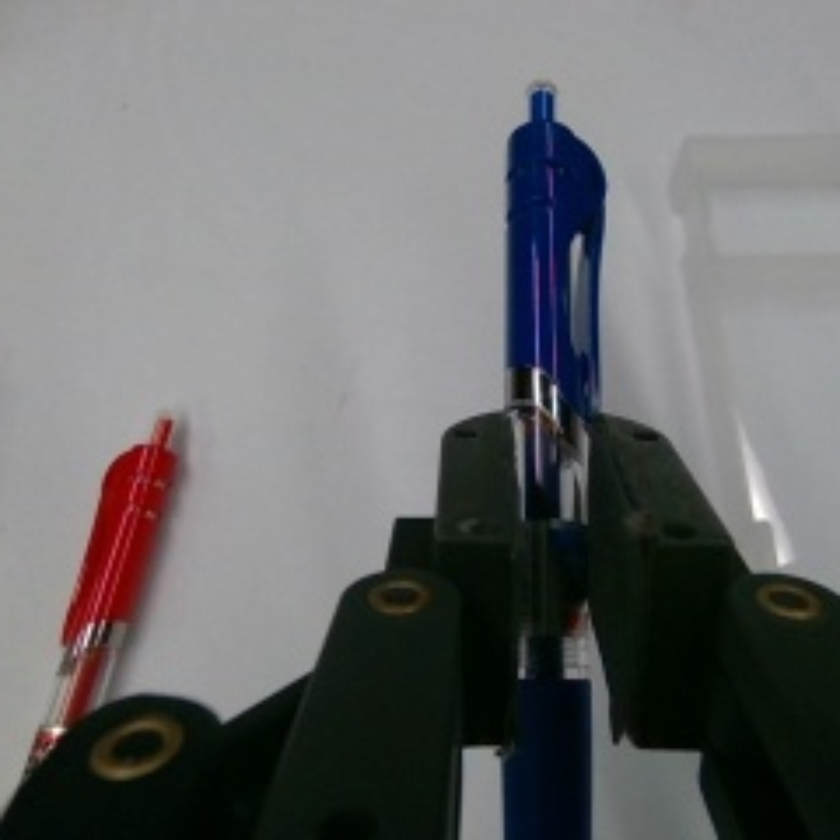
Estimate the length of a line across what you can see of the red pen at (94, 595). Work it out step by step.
Actual size ≈ 1.5 cm
Opposite edges: (73, 590), (134, 606)
Size in pixels = √((134 − 73)² + (606 − 590)²) = 63 px
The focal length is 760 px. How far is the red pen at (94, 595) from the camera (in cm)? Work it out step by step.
Distance = focal length × actual size / size in pixels = 760 × 1.5 / 63 = 18.1 cm
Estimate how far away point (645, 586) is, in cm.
6.8
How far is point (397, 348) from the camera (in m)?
0.21
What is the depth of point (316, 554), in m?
0.19
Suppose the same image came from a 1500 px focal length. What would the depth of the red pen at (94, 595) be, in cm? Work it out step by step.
Distance = focal length × actual size / size in pixels = 1500 × 1.5 / 63 = 35.7 cm
